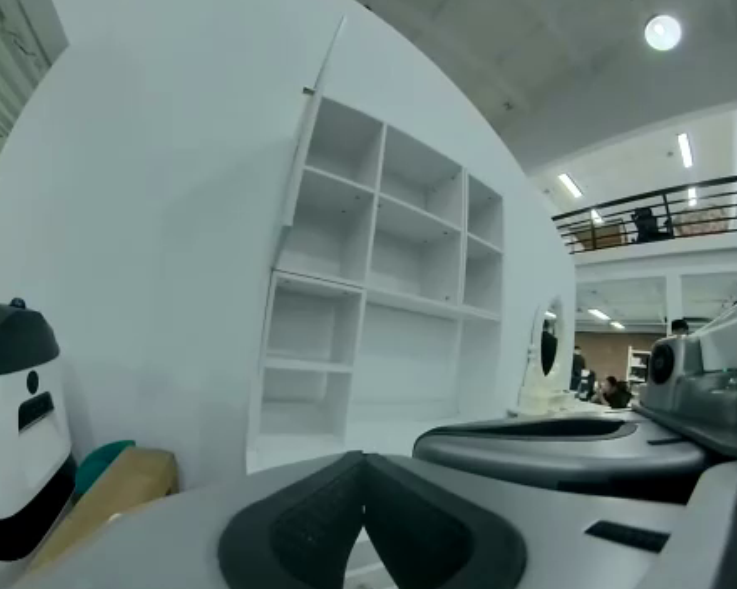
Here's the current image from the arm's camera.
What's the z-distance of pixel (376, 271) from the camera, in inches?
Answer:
42.1in
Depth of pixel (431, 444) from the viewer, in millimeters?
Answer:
80mm
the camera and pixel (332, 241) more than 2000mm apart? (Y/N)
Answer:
N
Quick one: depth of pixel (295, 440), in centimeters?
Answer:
67.4cm
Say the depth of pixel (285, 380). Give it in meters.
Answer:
0.829m
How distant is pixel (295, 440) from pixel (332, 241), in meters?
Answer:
0.725m
